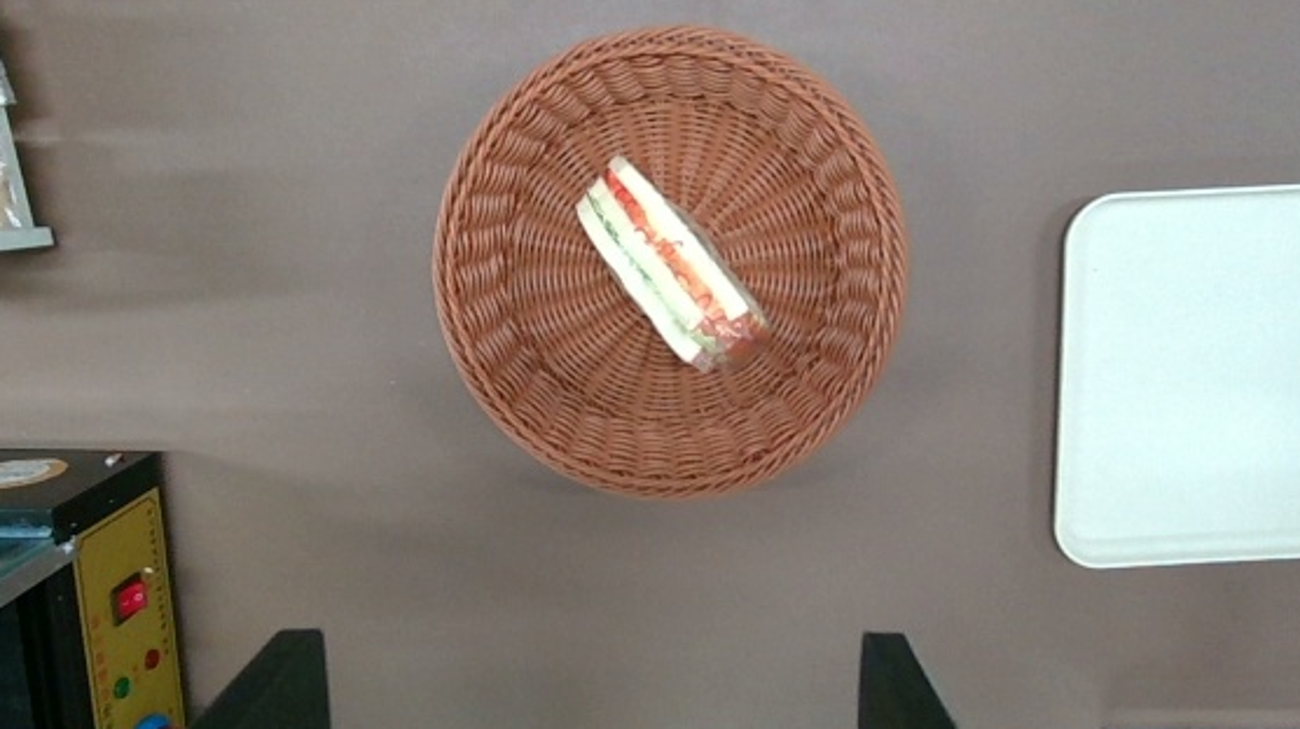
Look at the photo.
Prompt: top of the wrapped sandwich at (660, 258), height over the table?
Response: 5 inches.

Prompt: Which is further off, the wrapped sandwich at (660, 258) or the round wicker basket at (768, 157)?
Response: The round wicker basket.

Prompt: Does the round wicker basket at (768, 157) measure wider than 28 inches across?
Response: No.

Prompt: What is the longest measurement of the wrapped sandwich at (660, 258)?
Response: 6 inches.

